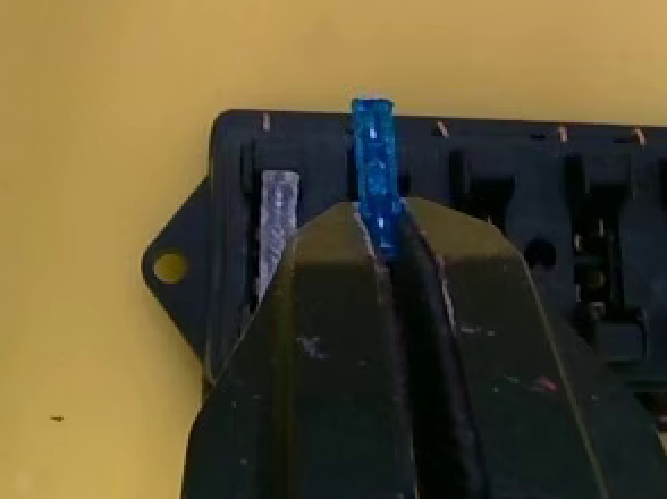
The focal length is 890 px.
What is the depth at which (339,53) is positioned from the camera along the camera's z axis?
151 millimetres

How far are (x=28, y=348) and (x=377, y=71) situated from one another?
0.072 m

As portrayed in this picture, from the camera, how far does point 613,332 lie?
0.411ft

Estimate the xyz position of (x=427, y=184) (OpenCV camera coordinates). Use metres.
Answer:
(0.013, -0.009, 0.128)

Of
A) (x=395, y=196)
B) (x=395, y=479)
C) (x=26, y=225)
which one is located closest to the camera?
(x=395, y=479)

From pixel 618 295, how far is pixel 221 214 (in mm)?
58

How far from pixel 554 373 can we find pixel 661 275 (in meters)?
0.070

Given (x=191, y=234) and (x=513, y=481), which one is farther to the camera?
(x=191, y=234)

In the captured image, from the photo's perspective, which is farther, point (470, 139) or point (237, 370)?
point (470, 139)

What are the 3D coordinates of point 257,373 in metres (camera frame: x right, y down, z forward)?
(-0.006, 0.009, 0.069)

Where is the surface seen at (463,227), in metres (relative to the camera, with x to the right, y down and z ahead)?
(0.013, -0.002, 0.088)

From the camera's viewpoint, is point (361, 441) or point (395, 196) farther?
point (395, 196)

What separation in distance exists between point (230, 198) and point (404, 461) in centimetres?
7.1

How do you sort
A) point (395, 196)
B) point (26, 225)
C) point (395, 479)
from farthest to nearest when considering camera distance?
point (26, 225) > point (395, 196) > point (395, 479)

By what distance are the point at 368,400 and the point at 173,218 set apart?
2.90 inches

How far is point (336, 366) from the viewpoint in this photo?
0.067 meters

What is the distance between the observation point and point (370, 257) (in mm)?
80

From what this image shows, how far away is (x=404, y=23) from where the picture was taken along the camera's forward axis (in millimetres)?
155

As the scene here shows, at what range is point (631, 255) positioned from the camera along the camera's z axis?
13.0cm

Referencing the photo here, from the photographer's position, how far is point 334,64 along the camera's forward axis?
0.150m

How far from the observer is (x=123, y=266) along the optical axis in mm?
139

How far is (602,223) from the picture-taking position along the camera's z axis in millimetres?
132
